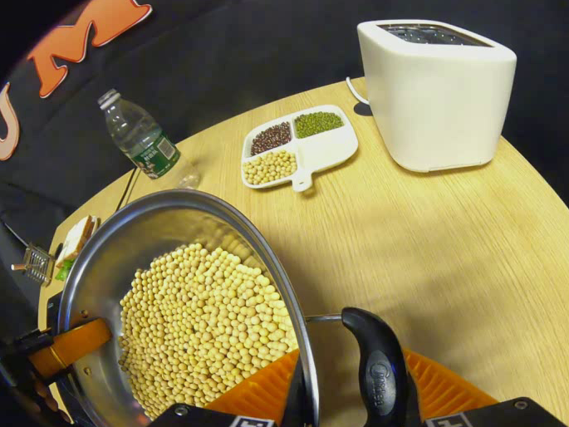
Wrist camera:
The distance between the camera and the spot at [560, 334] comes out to 10 cm.
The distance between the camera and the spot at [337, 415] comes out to 14 cm.
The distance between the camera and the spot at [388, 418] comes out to 7 cm.
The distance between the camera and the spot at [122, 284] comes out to 24 cm.
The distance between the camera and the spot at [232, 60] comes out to 46 cm.
